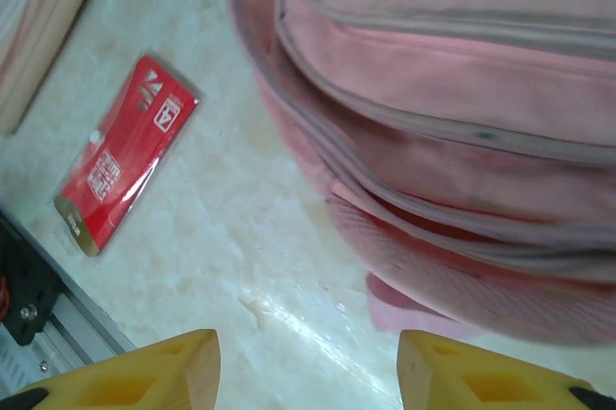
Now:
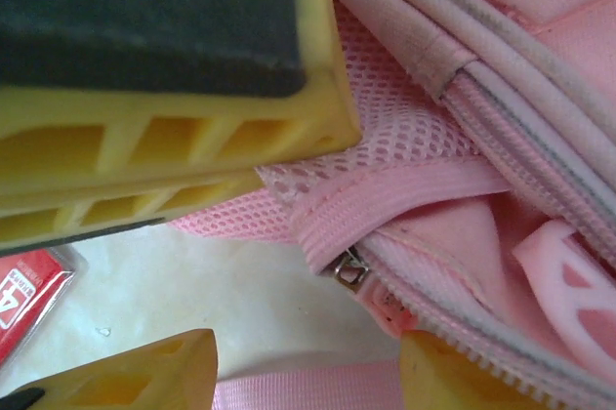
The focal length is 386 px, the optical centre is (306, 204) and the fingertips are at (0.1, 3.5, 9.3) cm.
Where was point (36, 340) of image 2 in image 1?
[180, 140]
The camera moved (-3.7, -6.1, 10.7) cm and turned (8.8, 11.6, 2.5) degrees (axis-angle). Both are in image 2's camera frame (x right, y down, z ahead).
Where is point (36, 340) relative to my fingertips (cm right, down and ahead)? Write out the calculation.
Match in image 1: (180, 140)
Lens distortion: small
Corrected for the turn = (180, 140) rotated by (-8.8, -11.6, -2.5) degrees = (87, 205)
Parallax in y = 205 - 340 = -135 px
Pixels from centre = 205 - 204 = 1 px
Depth = (focal length * move down - pixels from centre * move ahead) / parallax = (386 * (-6.1) - 1 * 10.7) / (-135) = (-2354.6 - 10.7) / (-135) = -2365.3 / (-135) = 17.5 cm
Right of the camera ≈ -12.5 cm
Down from the camera ≈ 6.3 cm
Offset = (right, down, depth) - fingertips = (-12.5, 6.3, 17.5) - (0.1, 3.5, 9.3) = (-12.6, 2.8, 8.2) cm
If I closed now, would that point be between the fingertips? no
